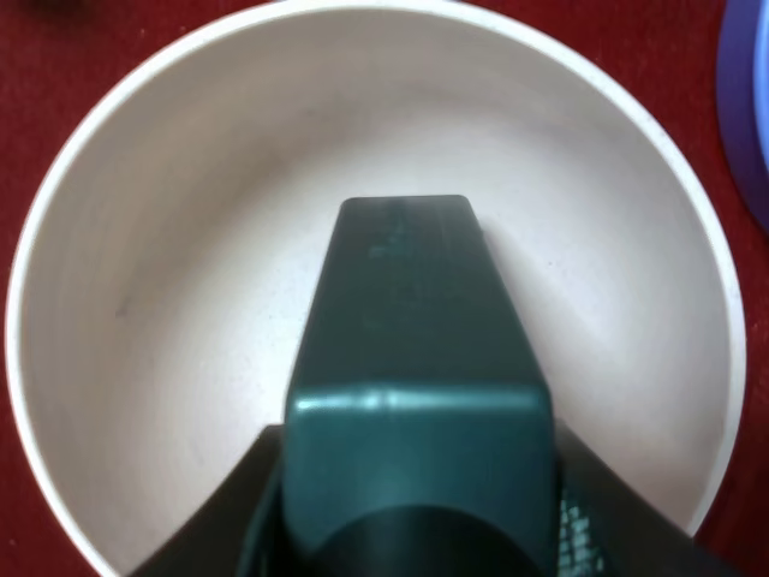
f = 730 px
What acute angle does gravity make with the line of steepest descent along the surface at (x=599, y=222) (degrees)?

26

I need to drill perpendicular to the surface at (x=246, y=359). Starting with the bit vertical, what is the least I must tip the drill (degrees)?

33

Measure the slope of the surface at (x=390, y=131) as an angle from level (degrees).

50

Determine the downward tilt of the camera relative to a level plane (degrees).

76

